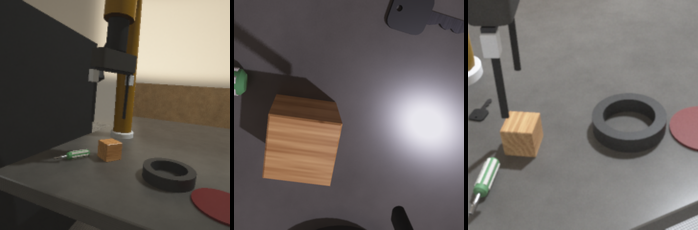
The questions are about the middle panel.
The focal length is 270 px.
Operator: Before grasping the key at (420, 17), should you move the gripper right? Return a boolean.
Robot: True
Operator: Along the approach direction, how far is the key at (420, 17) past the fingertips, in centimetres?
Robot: About 10.1 cm.
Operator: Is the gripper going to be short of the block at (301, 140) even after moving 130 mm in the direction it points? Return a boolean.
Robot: False
